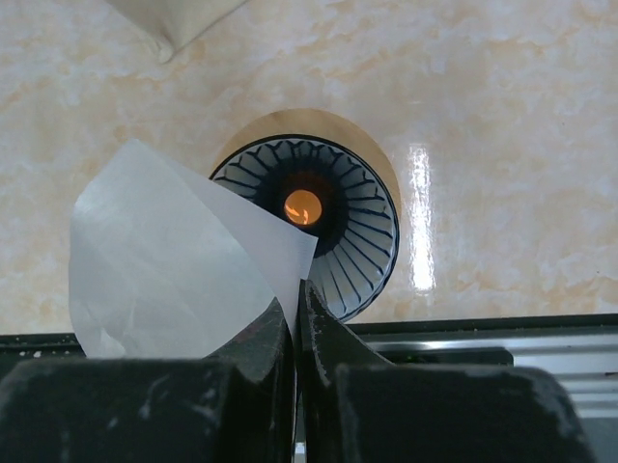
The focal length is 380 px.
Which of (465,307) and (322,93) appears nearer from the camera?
(322,93)

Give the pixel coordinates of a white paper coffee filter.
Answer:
(164, 261)

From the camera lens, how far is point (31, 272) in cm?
40.7

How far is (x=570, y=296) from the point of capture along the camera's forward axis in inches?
14.37

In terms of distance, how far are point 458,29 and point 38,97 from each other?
0.405 meters

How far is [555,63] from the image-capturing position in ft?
1.078

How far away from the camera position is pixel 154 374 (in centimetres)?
3.3

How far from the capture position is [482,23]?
0.328 meters

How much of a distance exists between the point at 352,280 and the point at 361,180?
0.050 m

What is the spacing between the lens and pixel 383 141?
0.352 metres

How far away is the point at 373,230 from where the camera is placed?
18.5 cm

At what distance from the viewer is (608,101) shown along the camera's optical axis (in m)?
0.331

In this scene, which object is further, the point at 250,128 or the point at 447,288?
the point at 447,288

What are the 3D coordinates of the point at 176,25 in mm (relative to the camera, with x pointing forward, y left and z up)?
(336, 119, 188)

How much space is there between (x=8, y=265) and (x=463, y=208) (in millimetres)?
480

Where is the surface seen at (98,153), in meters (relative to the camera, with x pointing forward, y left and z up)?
(0.377, 0.212, 0.081)

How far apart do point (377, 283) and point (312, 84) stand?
0.768 feet

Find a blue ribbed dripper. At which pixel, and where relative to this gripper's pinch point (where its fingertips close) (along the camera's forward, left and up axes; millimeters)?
(352, 236), offset (46, -26, 19)

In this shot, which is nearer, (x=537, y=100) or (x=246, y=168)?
(x=246, y=168)
